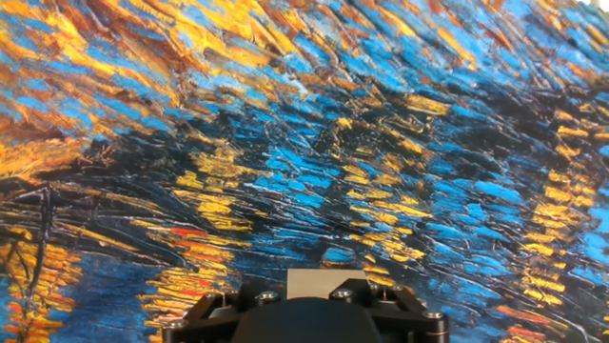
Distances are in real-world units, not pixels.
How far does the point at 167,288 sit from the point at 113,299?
4.3cm

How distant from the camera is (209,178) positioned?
1.108 ft

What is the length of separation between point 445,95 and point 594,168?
0.446 ft

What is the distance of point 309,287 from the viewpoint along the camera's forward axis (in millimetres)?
310

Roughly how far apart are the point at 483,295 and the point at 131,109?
31.8cm

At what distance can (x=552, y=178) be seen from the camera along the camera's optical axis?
34.8cm

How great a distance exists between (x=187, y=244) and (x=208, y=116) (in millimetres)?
102

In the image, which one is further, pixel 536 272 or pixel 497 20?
pixel 536 272

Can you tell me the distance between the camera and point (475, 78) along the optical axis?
337mm

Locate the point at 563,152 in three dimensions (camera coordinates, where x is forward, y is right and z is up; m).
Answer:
(0.346, 0.205, 0.020)

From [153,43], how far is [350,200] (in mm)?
193

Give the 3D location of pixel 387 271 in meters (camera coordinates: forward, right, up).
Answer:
(0.350, 0.065, -0.076)

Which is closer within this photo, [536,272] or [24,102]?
[24,102]

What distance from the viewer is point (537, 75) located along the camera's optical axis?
13.33 inches

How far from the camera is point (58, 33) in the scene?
323mm

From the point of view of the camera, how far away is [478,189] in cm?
34.6

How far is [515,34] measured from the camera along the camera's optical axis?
33.4cm

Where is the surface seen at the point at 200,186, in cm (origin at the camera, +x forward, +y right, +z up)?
(33.8, -8.5, -0.7)

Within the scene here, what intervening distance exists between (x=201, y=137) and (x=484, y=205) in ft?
0.762

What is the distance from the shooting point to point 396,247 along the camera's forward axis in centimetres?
34.8
